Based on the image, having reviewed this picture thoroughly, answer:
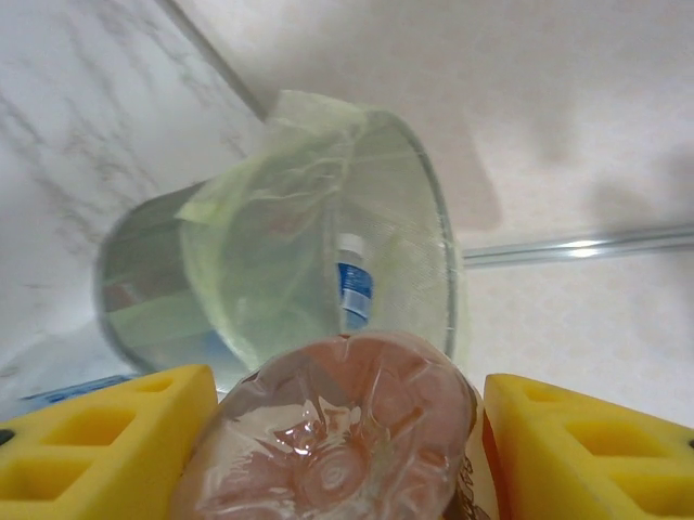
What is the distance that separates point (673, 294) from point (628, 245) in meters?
0.115

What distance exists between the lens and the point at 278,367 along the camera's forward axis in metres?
0.083

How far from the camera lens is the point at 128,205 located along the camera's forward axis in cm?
44.6

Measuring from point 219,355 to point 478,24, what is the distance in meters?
0.461

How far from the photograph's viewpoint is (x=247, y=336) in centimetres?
28.4

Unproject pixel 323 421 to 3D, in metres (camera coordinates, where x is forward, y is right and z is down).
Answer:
(0.075, -0.004, 0.029)

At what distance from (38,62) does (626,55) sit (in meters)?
0.620

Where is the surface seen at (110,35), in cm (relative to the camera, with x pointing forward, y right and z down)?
(44.4, -24.9, -23.6)

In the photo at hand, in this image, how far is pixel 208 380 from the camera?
88 millimetres

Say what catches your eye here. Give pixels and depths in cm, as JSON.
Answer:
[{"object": "pale green bag", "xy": [233, 233], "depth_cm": 28.8}]

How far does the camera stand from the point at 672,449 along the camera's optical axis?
0.200 ft

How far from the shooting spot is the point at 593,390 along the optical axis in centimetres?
73.7

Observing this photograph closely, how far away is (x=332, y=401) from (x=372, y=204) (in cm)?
40.4

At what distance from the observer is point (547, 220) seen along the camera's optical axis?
810 mm

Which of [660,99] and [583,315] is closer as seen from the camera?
[660,99]

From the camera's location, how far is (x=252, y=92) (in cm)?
64.2

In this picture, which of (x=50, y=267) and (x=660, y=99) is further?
(x=660, y=99)
